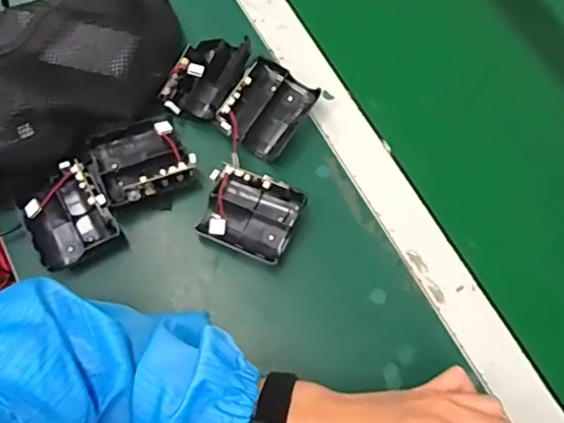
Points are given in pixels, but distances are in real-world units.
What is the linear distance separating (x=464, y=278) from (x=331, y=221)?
4.77 inches

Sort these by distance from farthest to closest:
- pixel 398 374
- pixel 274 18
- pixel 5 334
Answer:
pixel 274 18
pixel 398 374
pixel 5 334

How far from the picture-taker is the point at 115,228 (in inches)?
18.56

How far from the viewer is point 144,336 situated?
0.42 metres

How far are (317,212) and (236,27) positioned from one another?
20.7cm

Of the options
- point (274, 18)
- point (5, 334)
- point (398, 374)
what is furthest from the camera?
point (274, 18)

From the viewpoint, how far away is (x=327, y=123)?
53.2cm

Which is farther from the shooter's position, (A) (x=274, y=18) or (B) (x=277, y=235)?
(A) (x=274, y=18)

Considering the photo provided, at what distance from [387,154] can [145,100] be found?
225mm

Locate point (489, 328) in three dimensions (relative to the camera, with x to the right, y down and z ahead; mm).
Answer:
(169, 96, 479)

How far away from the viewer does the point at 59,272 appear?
0.47 metres

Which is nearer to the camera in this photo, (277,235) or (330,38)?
(277,235)

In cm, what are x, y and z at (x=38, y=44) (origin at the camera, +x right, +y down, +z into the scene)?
(-21.0, -14.4, 48.3)

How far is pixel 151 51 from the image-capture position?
1.667 feet

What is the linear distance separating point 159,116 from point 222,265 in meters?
0.14

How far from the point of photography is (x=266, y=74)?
1.743 ft

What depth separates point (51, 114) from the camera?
469mm

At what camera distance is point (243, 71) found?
51.1 cm

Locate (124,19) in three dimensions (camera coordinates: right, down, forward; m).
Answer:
(-0.143, -0.174, 0.514)

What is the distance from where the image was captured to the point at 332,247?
50.1 centimetres

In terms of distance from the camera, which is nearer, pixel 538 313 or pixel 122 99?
pixel 122 99

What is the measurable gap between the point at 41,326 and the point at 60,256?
0.12 metres

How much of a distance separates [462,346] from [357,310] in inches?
3.45
